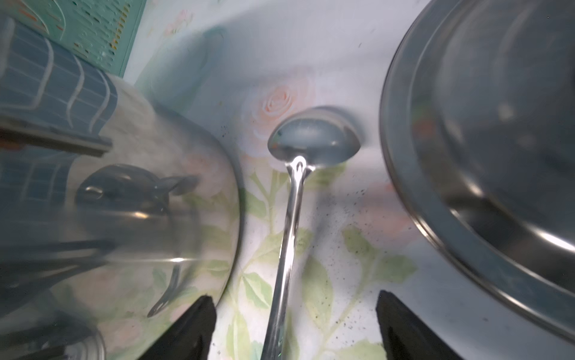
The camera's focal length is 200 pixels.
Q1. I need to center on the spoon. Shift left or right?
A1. right

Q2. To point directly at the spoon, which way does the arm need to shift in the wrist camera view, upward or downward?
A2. up

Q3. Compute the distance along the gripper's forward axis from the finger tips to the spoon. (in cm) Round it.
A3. ~8 centimeters

